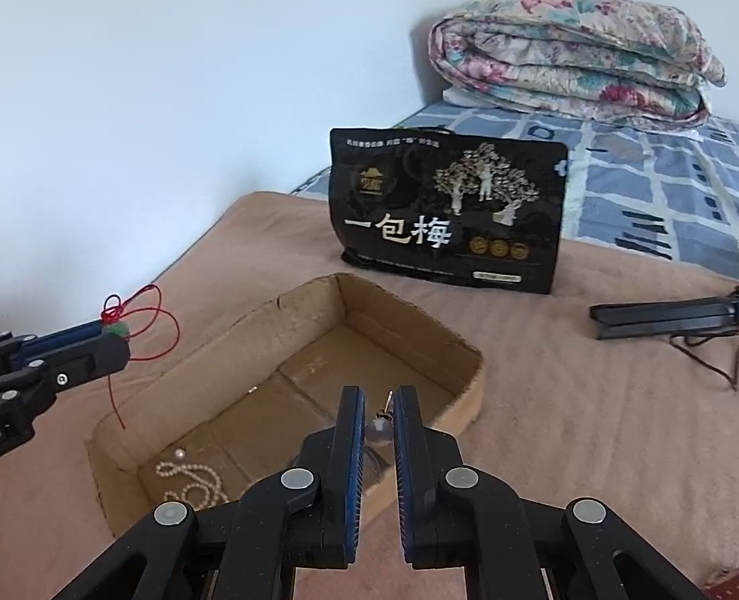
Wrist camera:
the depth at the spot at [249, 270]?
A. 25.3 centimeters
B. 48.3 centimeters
B
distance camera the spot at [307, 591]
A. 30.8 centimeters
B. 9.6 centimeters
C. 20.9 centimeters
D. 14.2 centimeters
C
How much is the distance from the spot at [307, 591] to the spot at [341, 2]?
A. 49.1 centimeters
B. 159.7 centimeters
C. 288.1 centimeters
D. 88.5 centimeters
D
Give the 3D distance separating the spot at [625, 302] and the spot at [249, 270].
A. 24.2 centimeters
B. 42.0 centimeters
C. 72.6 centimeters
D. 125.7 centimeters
B
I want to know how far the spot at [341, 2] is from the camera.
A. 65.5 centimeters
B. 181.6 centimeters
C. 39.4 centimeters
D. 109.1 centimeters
A
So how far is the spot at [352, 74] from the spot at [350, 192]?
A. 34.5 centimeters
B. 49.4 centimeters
B
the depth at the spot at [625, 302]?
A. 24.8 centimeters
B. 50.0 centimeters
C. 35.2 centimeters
C
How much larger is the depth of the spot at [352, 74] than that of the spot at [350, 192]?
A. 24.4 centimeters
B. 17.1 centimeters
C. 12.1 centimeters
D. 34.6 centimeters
D
